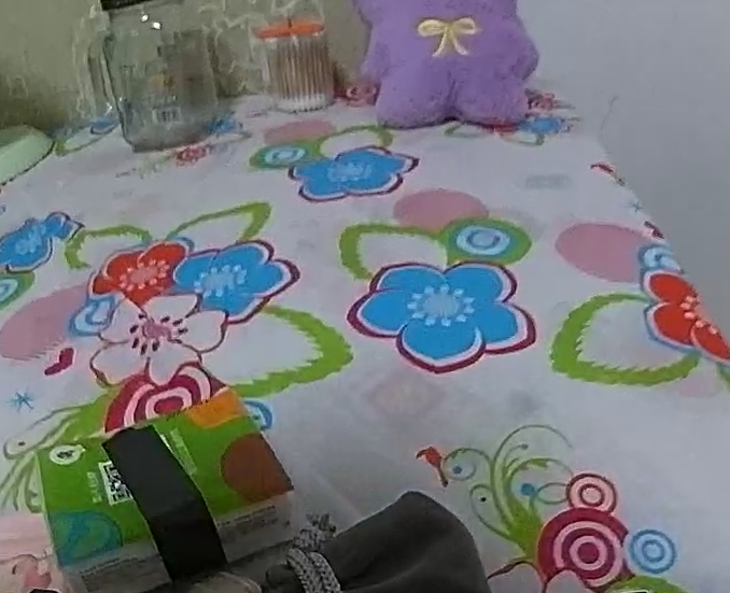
range to point (691, 440): 21 cm
range offset point (667, 227) behind point (62, 481): 52 cm
less depth (point (219, 256) vs point (501, 129)): Point (219, 256)
depth of point (313, 81): 57 cm
